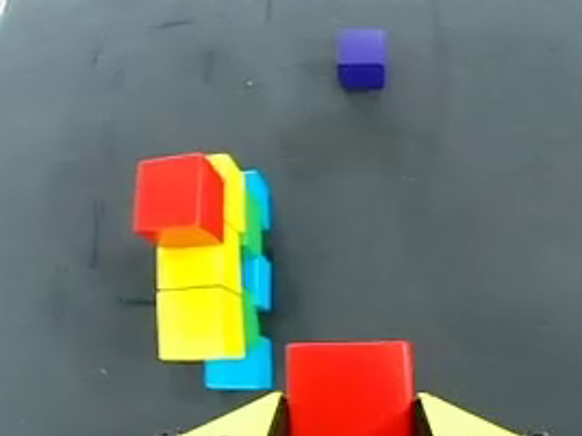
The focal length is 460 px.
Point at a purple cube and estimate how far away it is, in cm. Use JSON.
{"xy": [359, 44], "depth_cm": 28.7}
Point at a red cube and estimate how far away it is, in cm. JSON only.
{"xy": [350, 391], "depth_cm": 10.5}
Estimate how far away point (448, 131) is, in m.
0.298
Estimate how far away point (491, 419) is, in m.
0.243
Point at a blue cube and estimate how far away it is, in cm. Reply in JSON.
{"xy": [233, 374], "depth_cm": 23.1}
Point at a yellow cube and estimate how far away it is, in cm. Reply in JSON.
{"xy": [200, 319], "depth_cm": 18.2}
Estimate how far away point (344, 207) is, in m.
0.287
